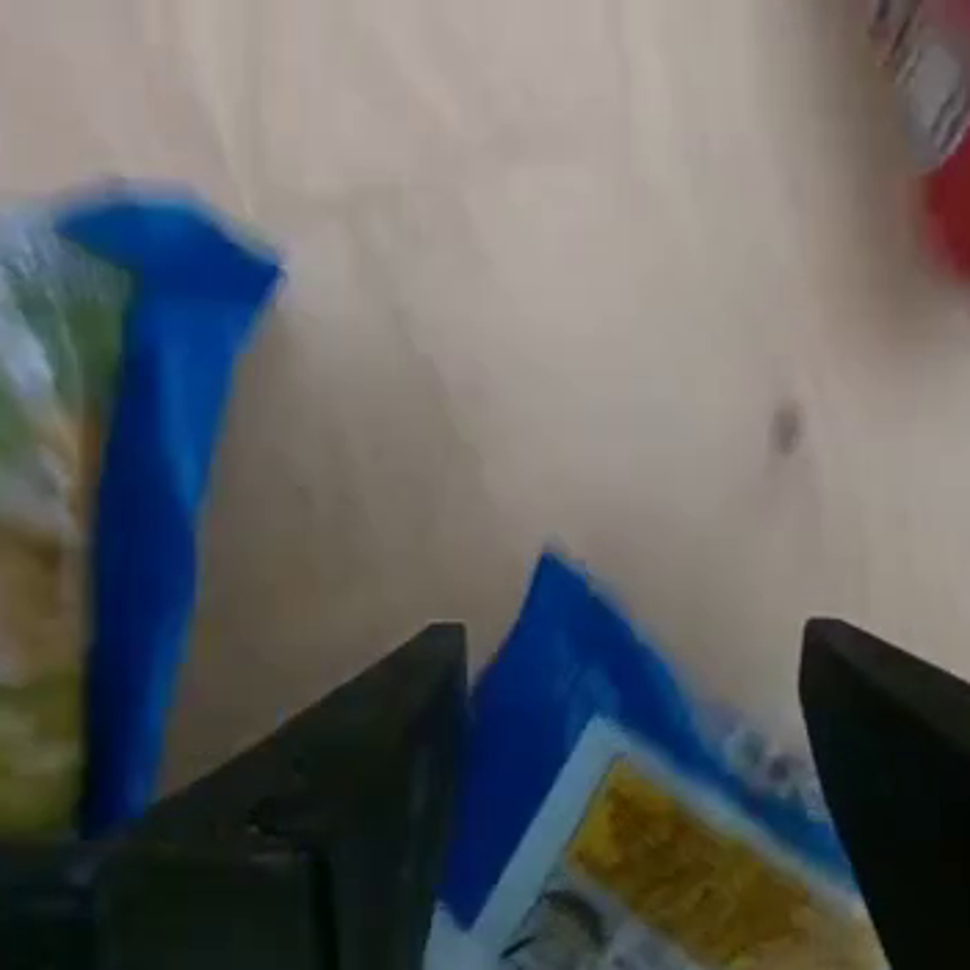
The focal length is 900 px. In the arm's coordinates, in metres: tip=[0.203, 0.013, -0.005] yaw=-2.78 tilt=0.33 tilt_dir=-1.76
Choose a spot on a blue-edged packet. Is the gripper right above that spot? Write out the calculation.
Blue-edged packet: pixel (631, 827)
Where the gripper would land: (631, 653)
Offset right in the picture ≈ -0.004 m
Offset up in the picture ≈ -0.014 m
Picture right, in the arm's axes = (cos(yaw), sin(yaw)) = (cos(-2.78), sin(-2.78)) = (-0.935, -0.354)
Picture up, in the arm's axes = (-sin(yaw), cos(yaw)) = (0.354, -0.935)
Move = offset right × picture right + offset up × picture up = -0.004 × (-0.935, -0.354) + (-0.014) × (0.354, -0.935) = (-0.001, 0.015) m
Target = tip + move = (0.203, 0.013) + (-0.001, 0.015) = (0.202, 0.028) m
Length of the move = √((-0.001)² + 0.015²) = 0.015 m
Lined up (within 0.02 m)? 0.015 < 0.02, so yes
